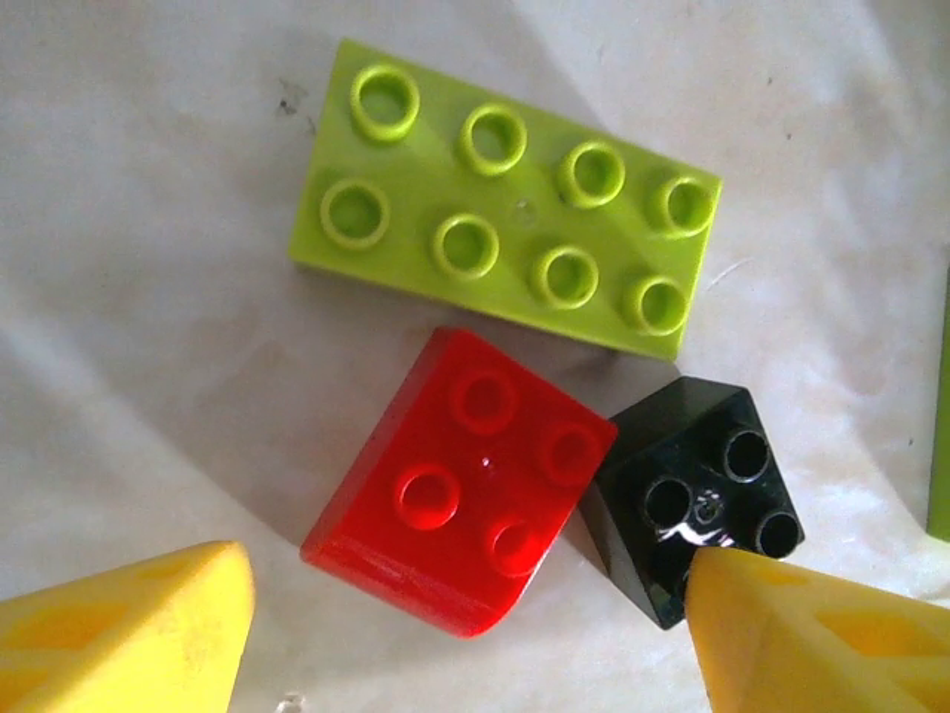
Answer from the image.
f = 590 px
<question>tool tip to the long lime green lego at (x=450, y=192), distance please
Roughly is fine. Don't use digits.</question>
<answer>Six centimetres.</answer>
